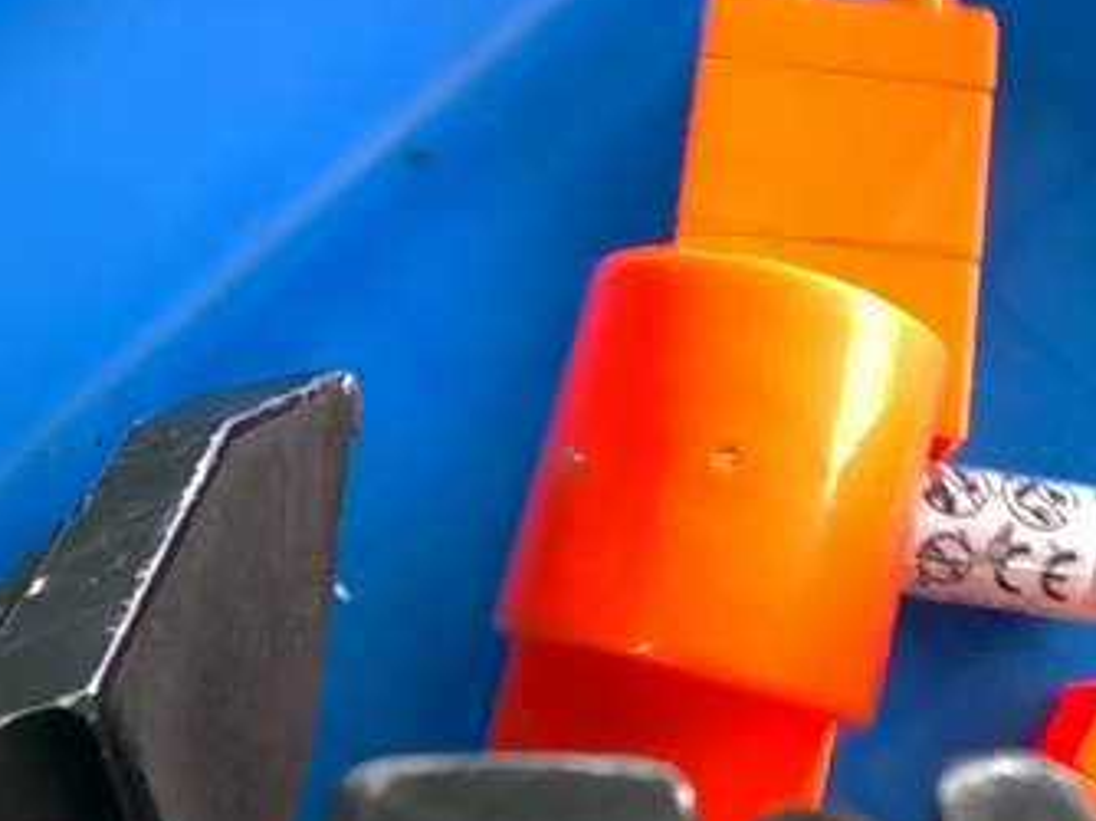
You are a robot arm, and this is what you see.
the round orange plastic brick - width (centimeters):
3
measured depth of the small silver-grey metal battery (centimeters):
12
